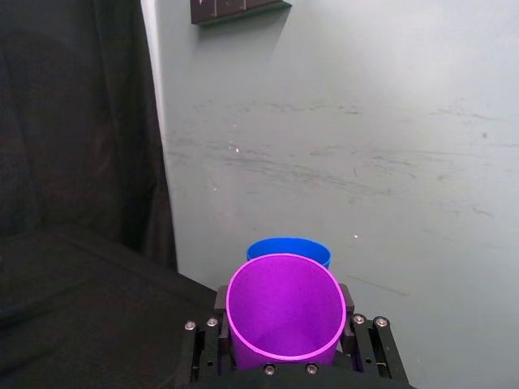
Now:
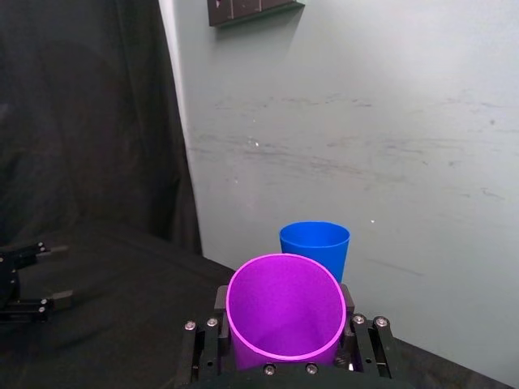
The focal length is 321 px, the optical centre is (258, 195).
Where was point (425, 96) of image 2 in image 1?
[415, 106]
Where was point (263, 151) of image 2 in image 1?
[244, 158]
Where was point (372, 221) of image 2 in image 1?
[355, 236]
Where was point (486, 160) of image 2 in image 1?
[477, 176]
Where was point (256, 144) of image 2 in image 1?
[237, 150]
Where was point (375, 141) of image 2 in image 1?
[361, 151]
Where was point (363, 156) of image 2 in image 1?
[348, 166]
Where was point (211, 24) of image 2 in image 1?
[193, 22]
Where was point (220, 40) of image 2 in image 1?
[202, 39]
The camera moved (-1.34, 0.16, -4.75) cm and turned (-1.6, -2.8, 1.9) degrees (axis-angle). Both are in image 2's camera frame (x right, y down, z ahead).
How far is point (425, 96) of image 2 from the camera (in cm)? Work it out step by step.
Same point in image 1: (415, 106)
Lens distortion: small
Corrected for the turn = (415, 106) rotated by (1.6, 2.8, -1.9) degrees = (433, 88)
Disparity in x = 433 - 425 = 8 px, too small to triangulate
Depth ≈ 55.1 cm
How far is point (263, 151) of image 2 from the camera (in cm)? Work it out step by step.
Same point in image 1: (244, 158)
Lens distortion: small
Corrected for the turn = (244, 158) rotated by (1.6, 2.8, -1.9) degrees = (258, 149)
Disparity in x = 258 - 263 = -5 px, too small to triangulate
Depth ≈ 83.6 cm
